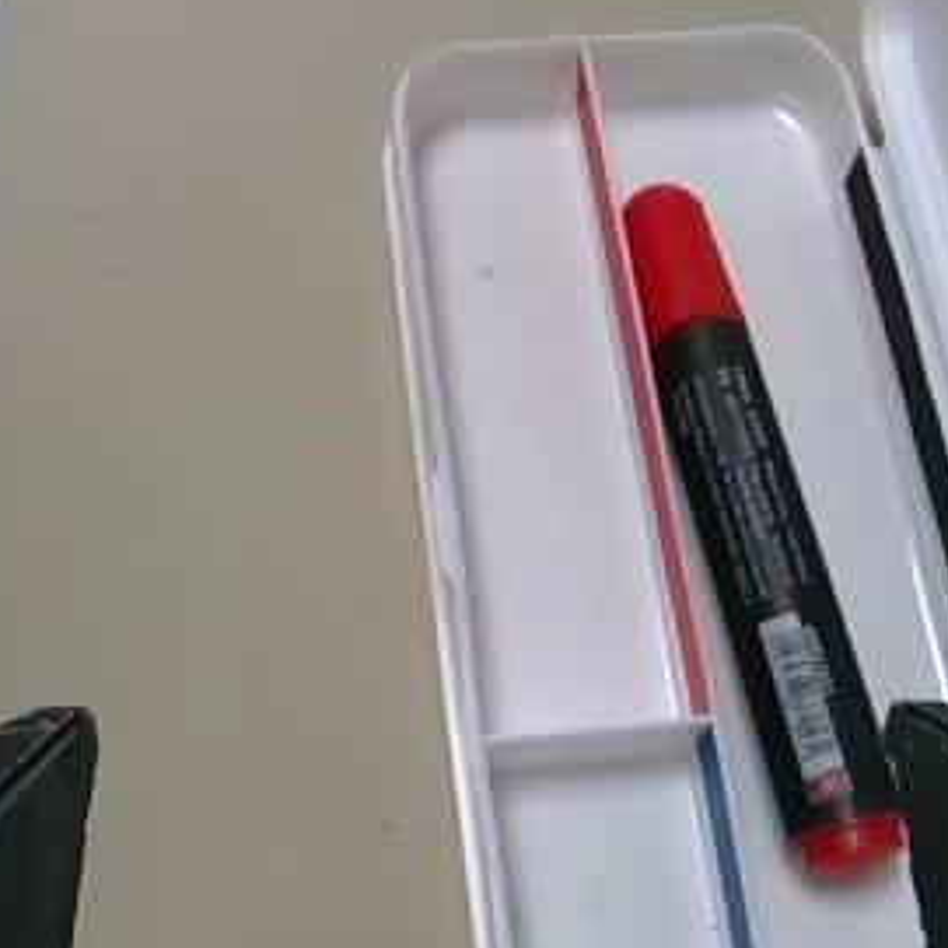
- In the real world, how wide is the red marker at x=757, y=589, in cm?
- I'd put it at 1.7 centimetres.
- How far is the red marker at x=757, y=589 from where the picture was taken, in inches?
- Depth: 8.5 inches.
